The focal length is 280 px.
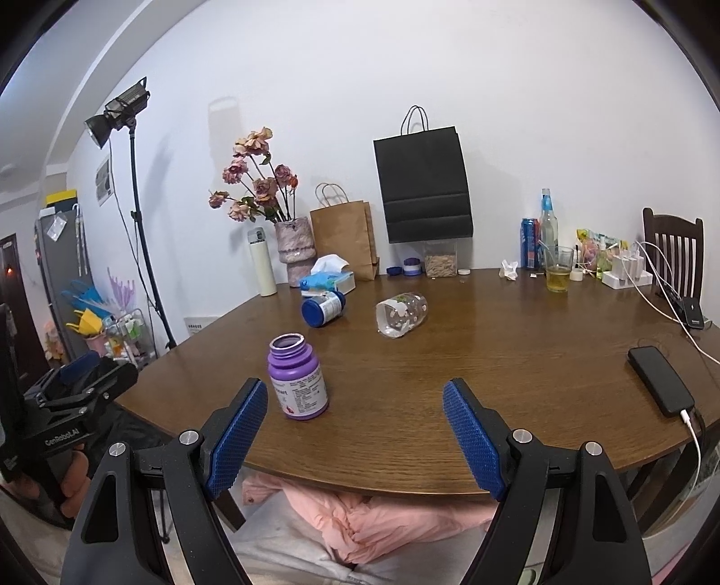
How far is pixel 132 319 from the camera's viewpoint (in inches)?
56.86

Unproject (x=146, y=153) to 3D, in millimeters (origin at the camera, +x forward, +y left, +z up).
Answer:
(1085, 1222, 888)

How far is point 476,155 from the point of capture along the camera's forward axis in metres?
0.727

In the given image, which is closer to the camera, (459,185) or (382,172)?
(459,185)

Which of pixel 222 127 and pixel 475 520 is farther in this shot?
pixel 222 127

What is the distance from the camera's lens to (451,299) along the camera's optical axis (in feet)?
2.092

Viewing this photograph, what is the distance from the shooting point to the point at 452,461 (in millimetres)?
226

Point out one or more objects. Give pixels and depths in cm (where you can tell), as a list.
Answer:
- phone [659, 380]
- brown table [495, 360]: 37.0 cm

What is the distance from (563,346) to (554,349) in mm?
22

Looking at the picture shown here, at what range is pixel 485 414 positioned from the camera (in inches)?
3.34

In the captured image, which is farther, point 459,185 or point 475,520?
point 459,185

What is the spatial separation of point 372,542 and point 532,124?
44.23 inches

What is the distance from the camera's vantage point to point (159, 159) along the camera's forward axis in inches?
42.41

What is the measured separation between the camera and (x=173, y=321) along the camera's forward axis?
1.458 m

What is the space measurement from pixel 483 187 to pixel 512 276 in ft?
1.004

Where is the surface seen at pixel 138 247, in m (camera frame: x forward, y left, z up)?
(1.350, 1.404, 0.373)

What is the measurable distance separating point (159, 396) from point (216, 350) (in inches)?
7.17

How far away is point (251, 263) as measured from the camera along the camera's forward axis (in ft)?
3.708
